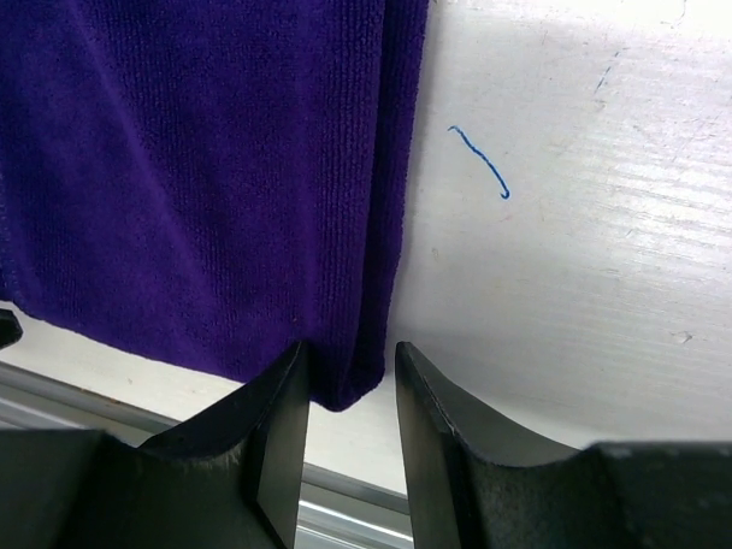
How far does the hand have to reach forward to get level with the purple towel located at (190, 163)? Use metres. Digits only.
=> 0.031
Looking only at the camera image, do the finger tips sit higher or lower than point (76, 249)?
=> lower
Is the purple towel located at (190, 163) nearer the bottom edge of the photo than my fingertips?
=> no
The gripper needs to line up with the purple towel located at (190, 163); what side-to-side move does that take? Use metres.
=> left 0.045
